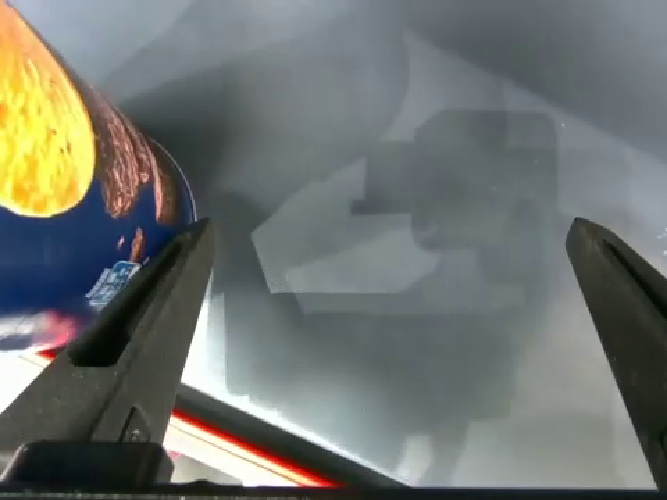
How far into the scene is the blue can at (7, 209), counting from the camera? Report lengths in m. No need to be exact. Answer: 0.07
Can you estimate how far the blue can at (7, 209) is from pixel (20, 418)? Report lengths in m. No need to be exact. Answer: 0.03
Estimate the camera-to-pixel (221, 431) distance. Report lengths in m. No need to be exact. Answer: 0.14
